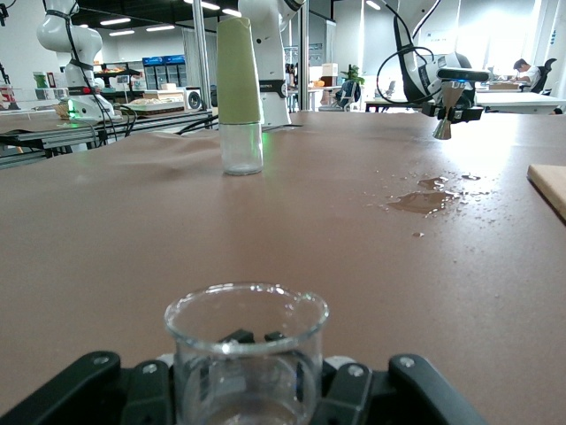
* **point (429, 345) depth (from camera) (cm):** 19.8
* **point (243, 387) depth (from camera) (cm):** 11.6
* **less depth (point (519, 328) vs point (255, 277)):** point (519, 328)
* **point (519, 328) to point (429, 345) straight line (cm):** 6.3
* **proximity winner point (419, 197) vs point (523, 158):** point (419, 197)
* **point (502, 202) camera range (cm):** 42.4
